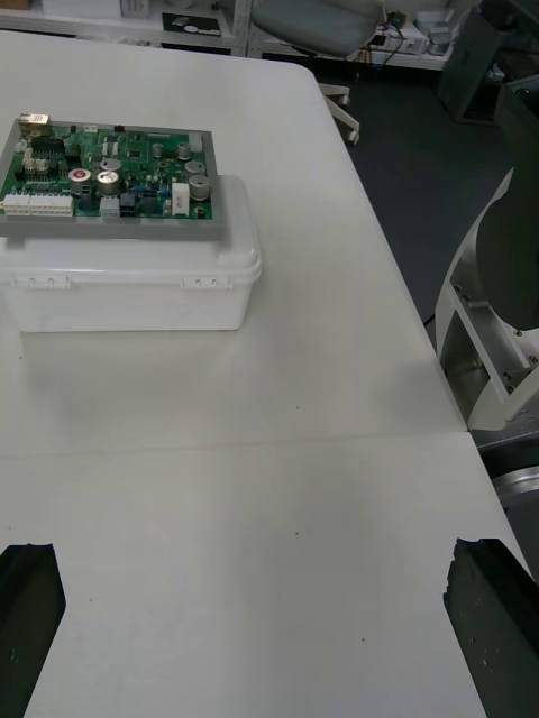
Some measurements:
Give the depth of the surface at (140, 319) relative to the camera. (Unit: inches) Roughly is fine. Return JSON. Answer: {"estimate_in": 18}
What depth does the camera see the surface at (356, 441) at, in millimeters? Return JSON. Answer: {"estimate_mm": 443}
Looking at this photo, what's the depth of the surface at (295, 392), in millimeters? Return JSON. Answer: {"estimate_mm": 466}
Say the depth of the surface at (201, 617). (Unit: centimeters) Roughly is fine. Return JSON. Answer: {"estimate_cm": 33}
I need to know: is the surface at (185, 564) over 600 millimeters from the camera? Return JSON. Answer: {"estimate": false}
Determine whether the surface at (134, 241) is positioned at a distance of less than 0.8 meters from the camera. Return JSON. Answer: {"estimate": true}
